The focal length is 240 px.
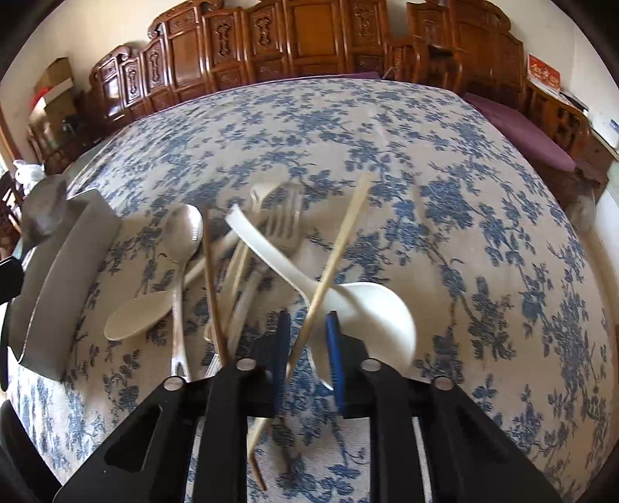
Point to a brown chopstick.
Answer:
(213,294)

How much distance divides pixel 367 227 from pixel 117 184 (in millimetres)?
379

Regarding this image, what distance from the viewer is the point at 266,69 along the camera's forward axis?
879 mm

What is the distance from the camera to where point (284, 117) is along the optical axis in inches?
12.02

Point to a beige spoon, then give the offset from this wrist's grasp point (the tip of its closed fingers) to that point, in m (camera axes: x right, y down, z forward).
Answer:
(135, 313), offset (-0.120, 0.000, 0.002)

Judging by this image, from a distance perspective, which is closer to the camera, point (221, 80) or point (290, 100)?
point (290, 100)

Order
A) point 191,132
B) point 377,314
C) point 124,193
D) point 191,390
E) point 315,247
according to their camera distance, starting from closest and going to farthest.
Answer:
point 191,390 → point 377,314 → point 315,247 → point 124,193 → point 191,132

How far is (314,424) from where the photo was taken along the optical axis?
0.10 meters

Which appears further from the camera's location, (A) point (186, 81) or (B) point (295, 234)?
(A) point (186, 81)

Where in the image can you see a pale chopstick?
(341,248)

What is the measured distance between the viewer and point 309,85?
1.353 feet

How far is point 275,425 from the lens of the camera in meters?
0.10

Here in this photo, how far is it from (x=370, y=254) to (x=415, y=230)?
4.2 cm

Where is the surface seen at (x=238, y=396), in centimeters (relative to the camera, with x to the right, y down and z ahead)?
(-2.1, 4.0, 6.1)

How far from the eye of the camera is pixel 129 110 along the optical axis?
39.78 inches

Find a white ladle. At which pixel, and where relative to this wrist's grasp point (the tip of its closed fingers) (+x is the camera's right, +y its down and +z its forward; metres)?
(371, 310), offset (0.033, -0.010, -0.006)

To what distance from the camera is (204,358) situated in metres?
0.12

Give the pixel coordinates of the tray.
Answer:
(66, 271)

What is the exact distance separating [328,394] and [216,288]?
0.320 ft

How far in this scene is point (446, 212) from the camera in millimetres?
170

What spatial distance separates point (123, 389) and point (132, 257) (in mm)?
121

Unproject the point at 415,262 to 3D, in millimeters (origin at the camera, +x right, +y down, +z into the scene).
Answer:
(71, 1, 147)
